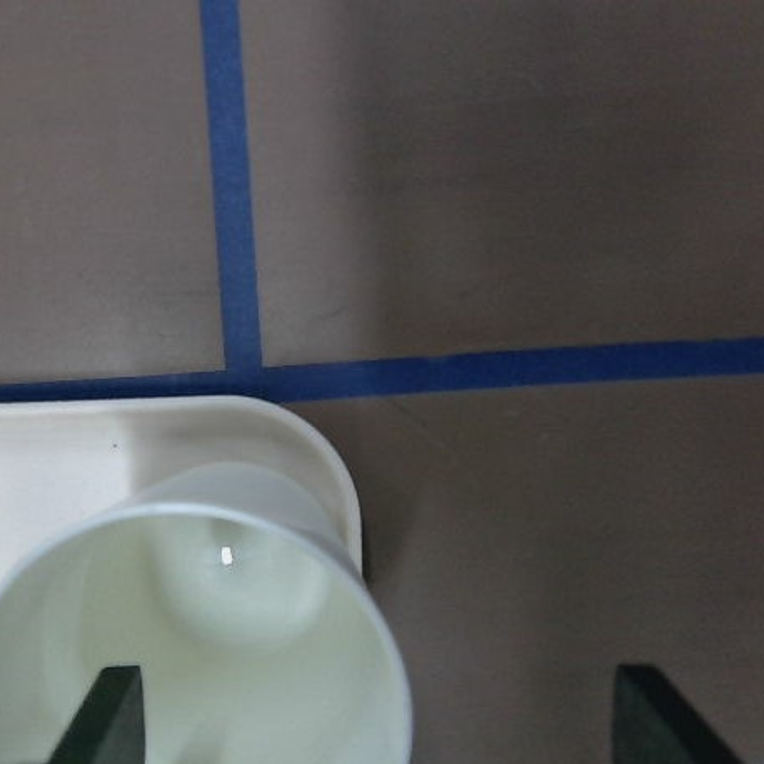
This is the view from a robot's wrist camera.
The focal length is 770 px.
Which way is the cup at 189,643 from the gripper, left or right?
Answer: Easy: left.
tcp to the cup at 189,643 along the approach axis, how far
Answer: 5.4 centimetres forward.
